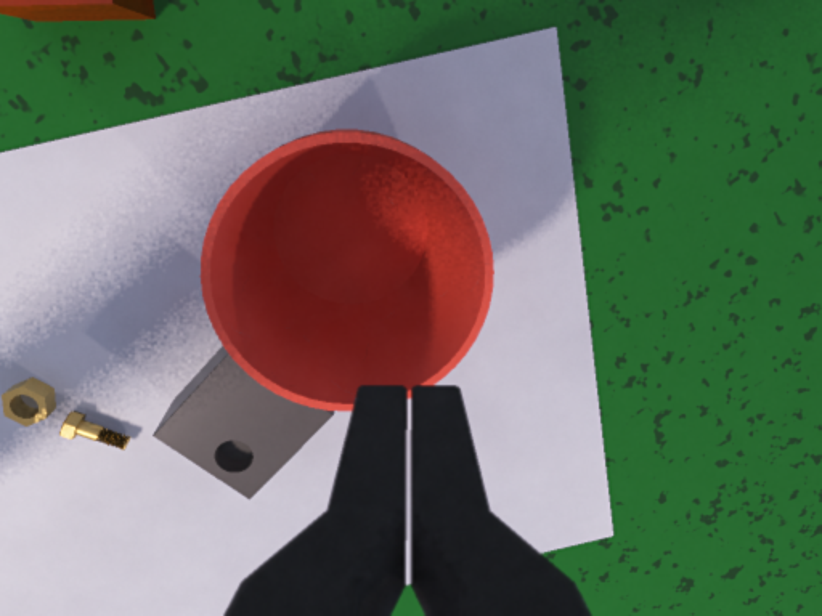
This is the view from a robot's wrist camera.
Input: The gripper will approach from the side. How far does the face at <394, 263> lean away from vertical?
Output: About 90°.
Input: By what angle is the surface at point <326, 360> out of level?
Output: About 85°.
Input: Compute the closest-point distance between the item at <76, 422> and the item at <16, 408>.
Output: About 0.3 in.
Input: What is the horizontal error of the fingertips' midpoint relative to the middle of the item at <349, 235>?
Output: About 0.5 in.
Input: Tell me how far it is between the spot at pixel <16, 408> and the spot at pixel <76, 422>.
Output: About 1.1 in.
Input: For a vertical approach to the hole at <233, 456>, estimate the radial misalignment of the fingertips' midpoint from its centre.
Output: About 4.8 in.
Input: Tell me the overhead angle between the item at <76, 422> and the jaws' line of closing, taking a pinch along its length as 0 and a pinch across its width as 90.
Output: About 27°.
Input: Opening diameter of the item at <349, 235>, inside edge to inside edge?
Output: About 3.6 in.
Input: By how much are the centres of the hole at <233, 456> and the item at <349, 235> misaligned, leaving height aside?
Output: About 4.5 in.
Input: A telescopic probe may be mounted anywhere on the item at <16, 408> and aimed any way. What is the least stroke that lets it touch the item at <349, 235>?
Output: About 4.9 in.
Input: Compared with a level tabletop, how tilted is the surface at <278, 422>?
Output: About 0°.
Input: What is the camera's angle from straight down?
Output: About 21°.
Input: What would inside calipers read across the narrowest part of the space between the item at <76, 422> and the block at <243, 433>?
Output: About 1.1 in.
